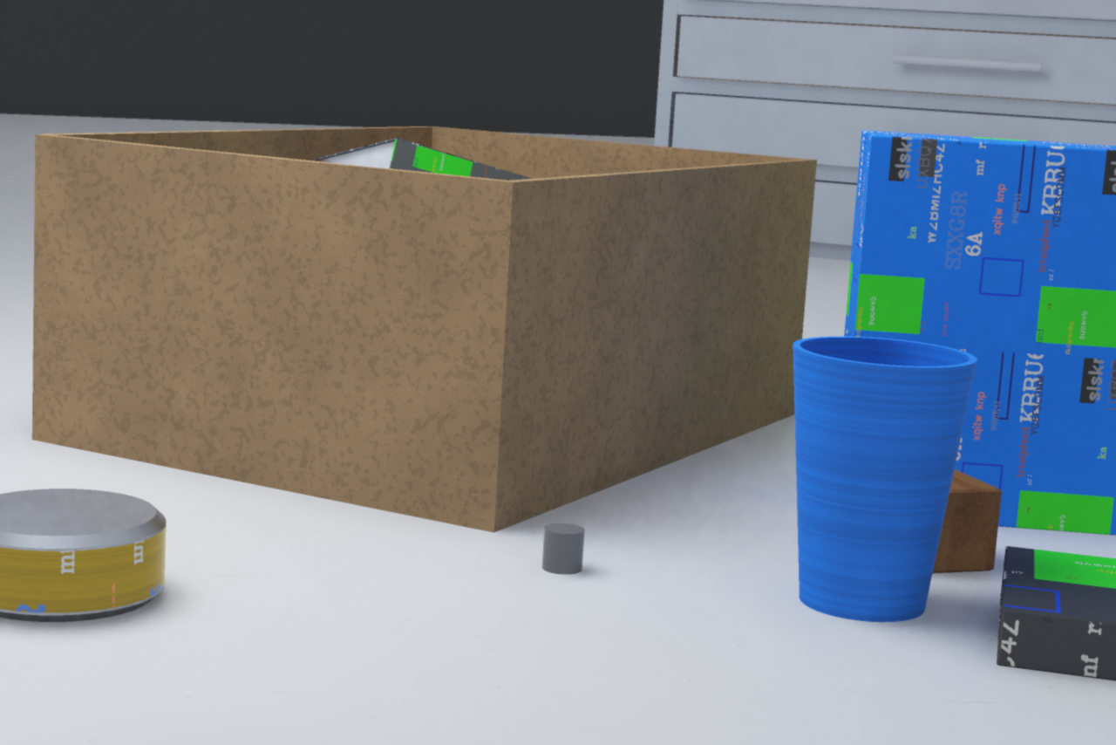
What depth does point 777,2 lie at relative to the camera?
7.259 ft

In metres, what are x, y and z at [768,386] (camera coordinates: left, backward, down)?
(-0.135, -1.209, 0.009)

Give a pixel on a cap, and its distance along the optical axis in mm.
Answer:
[563, 549], 845 mm

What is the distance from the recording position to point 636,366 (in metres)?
1.03

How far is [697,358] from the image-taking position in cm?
110.1

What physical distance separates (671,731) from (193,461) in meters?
0.42

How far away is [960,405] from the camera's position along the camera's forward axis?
793mm

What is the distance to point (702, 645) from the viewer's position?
0.76 meters

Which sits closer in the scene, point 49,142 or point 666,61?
point 49,142

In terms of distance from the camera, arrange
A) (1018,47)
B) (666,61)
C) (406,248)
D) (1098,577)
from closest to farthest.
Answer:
(1098,577), (406,248), (1018,47), (666,61)

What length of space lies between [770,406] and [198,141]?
39.8cm

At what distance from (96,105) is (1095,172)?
145.79 inches

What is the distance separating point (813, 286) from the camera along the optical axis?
1.97m

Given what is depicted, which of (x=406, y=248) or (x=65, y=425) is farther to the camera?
(x=65, y=425)

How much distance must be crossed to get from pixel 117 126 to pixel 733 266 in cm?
312.8

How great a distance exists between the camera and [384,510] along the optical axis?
3.089 ft

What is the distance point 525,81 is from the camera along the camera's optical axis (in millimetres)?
4798

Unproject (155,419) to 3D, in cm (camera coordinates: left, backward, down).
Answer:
(21.5, -100.6, 2.5)
